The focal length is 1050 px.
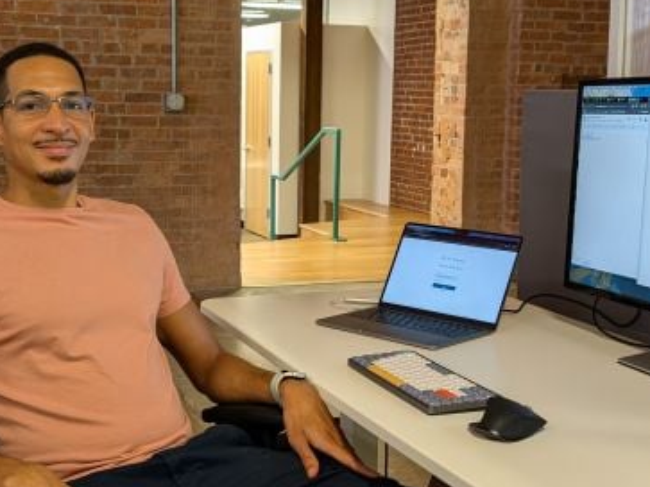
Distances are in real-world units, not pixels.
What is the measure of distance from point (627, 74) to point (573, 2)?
440 centimetres

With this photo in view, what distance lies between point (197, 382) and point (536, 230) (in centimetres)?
97

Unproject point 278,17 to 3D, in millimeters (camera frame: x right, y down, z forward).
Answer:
(-526, -2549, 11823)

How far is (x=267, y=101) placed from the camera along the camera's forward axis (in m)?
9.04

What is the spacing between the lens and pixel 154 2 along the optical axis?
5822 millimetres

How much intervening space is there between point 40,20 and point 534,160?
385 centimetres

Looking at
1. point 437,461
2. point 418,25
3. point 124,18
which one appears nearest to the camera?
point 437,461

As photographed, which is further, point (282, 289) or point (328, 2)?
point (328, 2)

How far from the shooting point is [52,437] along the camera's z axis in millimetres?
1661

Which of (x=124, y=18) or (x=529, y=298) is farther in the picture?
(x=124, y=18)

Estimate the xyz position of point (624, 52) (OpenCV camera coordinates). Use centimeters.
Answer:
(69, -44, 247)

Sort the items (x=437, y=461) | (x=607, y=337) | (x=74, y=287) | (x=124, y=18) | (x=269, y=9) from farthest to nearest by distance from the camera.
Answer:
(x=269, y=9) → (x=124, y=18) → (x=607, y=337) → (x=74, y=287) → (x=437, y=461)

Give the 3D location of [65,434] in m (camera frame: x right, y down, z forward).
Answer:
(-0.41, 0.30, 1.67)

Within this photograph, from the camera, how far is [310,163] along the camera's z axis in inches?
362

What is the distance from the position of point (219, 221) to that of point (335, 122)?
14.9 ft

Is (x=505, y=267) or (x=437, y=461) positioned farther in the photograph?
(x=505, y=267)

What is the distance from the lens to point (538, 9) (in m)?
6.58

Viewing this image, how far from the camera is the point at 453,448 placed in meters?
1.40

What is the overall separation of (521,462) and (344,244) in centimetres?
666

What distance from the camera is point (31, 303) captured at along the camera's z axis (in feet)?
5.54

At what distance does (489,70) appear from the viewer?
663 cm

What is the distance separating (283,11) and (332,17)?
0.84 metres

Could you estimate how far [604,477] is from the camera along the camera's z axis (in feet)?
4.27
